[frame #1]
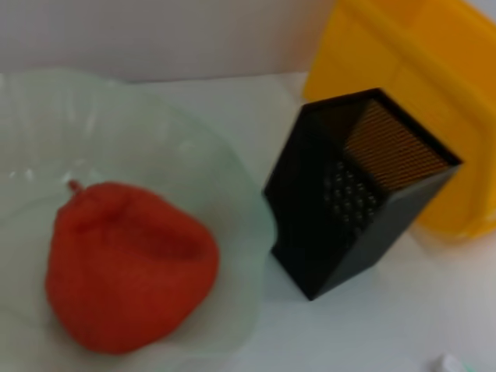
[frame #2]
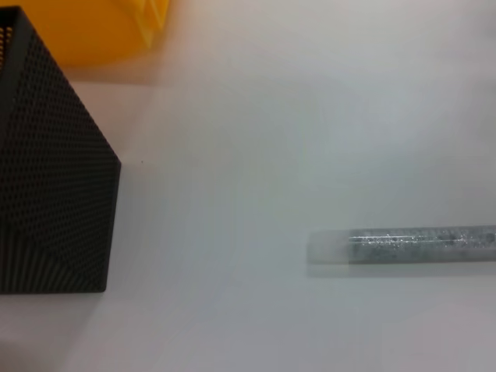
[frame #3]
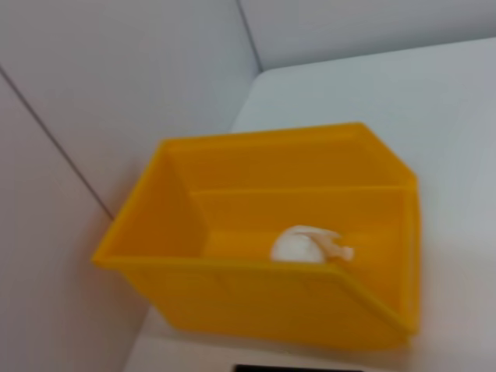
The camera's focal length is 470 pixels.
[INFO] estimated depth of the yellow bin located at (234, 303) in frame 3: 34.2 centimeters
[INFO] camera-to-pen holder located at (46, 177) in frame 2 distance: 15.9 centimeters
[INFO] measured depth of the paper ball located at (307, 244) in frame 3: 38.4 centimeters
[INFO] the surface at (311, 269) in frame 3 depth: 27.7 centimeters
